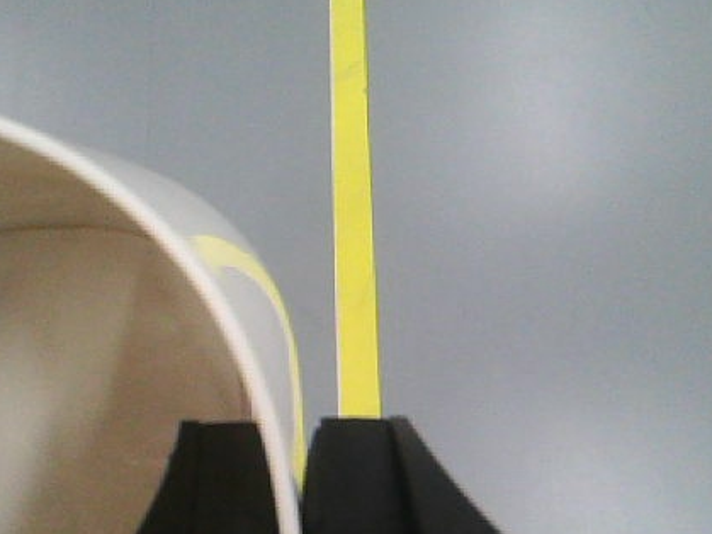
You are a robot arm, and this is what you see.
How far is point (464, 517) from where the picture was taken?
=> 90 millimetres.
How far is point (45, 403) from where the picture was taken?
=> 197 millimetres.
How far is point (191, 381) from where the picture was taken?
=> 193 millimetres.
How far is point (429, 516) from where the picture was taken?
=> 89 millimetres.
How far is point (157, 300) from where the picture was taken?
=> 194 millimetres.
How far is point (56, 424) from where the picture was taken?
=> 197 millimetres.
